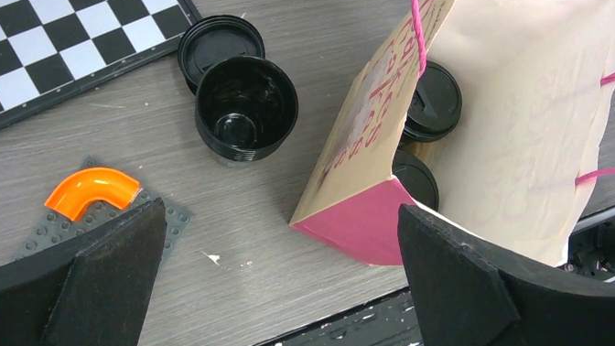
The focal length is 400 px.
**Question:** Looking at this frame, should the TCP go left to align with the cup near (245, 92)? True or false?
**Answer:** True

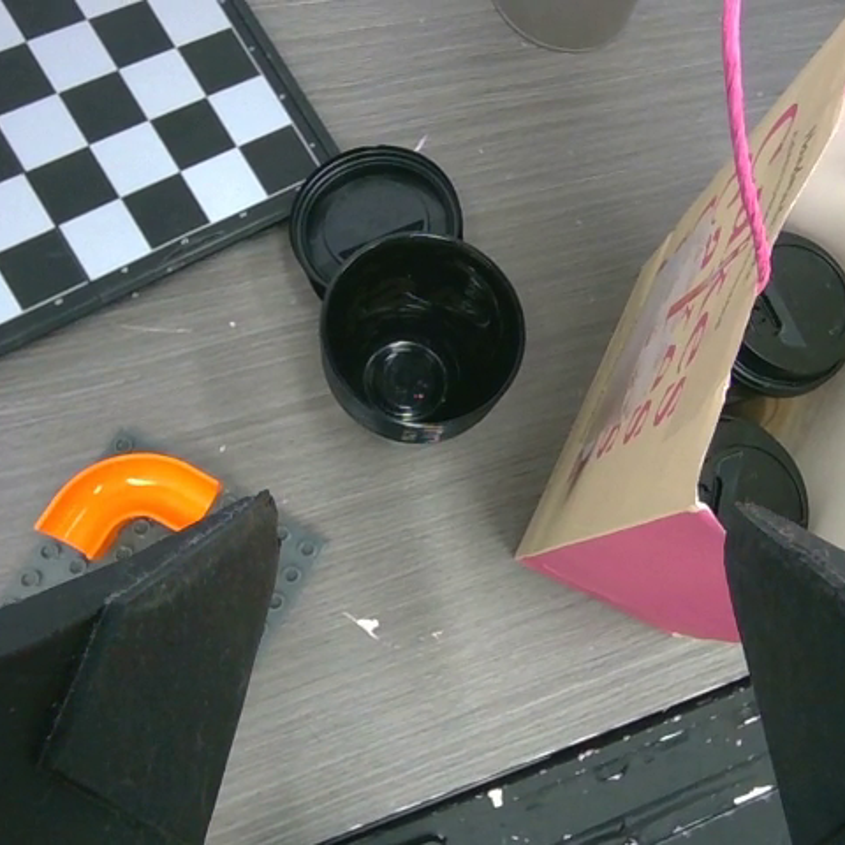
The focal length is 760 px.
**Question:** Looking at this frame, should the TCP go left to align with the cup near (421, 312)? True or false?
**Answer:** True

